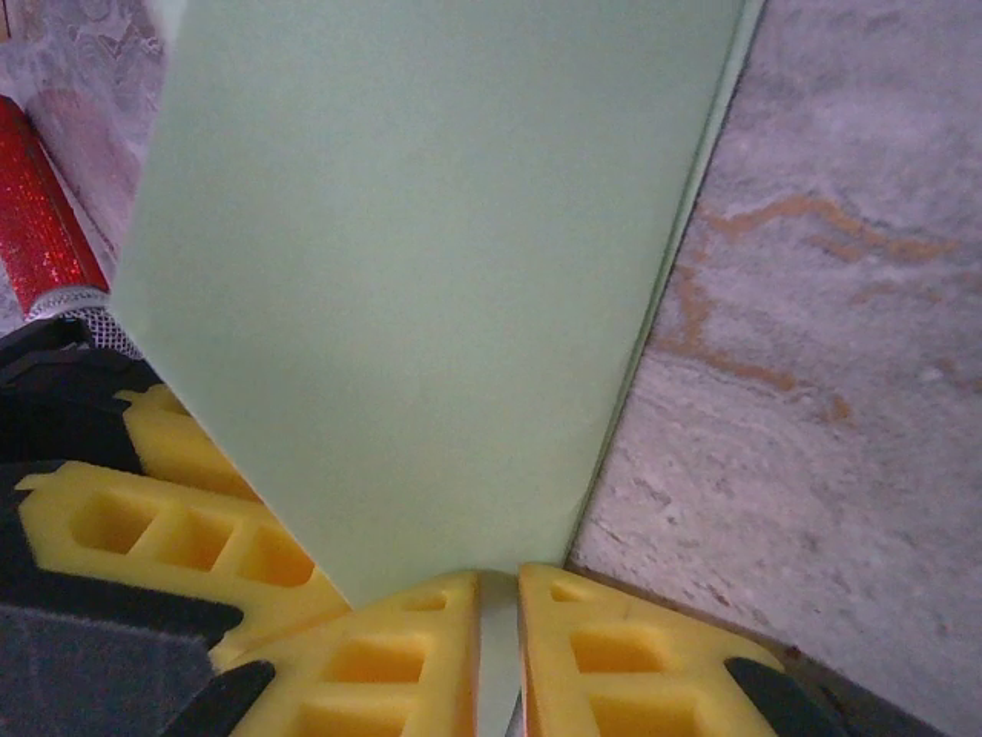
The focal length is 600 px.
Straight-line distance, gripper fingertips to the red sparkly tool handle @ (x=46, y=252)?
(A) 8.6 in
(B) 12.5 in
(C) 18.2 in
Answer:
(B)
